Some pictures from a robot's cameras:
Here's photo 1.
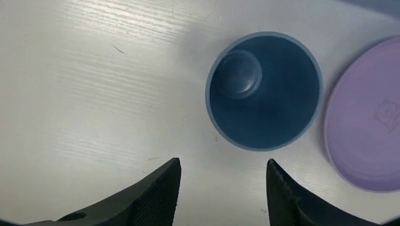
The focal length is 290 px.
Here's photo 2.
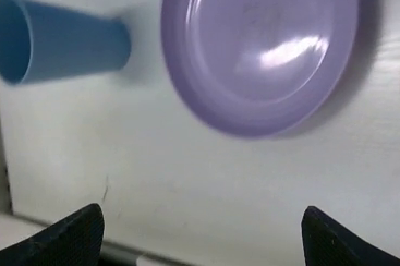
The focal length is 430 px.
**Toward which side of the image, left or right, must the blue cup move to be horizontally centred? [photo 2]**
right

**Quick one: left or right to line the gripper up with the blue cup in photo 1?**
right

